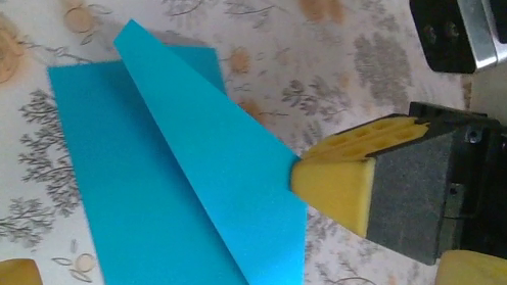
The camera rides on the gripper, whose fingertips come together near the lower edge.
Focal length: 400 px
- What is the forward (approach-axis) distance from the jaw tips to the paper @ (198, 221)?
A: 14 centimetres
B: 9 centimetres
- B
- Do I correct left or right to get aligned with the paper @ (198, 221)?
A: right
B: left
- B
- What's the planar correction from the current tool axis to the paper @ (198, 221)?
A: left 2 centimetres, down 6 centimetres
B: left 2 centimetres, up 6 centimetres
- A
